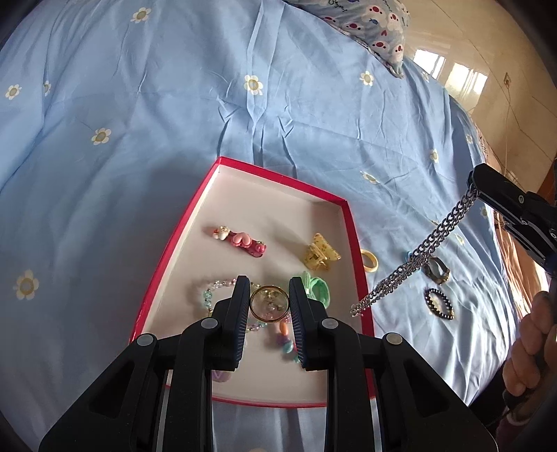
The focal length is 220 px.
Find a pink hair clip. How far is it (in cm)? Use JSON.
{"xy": [256, 248], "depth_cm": 22.9}
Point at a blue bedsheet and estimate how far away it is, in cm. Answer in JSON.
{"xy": [126, 101], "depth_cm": 31.2}
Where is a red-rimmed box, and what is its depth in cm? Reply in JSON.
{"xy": [281, 211], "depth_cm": 30.1}
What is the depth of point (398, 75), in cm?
42.5
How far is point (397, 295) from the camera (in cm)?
25.2
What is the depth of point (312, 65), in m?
0.391
